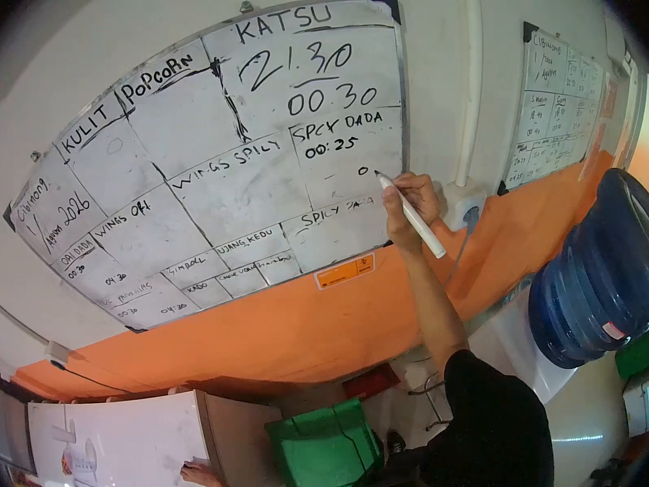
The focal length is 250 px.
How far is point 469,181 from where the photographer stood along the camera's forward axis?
1.267ft

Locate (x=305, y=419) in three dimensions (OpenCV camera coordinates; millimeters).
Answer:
(-68, 656, 762)

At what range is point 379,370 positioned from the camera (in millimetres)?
1305

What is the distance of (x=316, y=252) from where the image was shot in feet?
1.337

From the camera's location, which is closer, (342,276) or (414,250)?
(414,250)

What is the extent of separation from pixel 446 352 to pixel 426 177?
1.029ft

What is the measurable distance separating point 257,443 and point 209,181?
945mm

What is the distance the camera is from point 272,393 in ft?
4.317

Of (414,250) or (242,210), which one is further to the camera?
(414,250)

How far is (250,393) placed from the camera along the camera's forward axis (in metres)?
1.249

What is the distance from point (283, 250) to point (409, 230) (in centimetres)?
18.8

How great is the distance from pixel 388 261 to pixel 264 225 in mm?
286

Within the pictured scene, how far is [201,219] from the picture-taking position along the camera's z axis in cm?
29.1

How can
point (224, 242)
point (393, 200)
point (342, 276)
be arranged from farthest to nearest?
point (342, 276), point (224, 242), point (393, 200)

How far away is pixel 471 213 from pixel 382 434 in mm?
1344

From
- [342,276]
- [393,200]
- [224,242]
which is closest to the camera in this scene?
[393,200]

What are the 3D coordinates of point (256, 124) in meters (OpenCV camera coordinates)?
(-0.070, -0.125, 0.232)

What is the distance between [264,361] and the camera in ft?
2.411

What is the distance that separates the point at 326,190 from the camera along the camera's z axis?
325mm

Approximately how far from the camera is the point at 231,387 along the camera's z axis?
3.822 feet

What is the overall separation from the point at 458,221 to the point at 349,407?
76.0cm

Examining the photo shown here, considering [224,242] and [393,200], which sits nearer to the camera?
[393,200]

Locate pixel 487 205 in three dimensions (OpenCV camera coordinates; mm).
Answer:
(388, -94, 499)
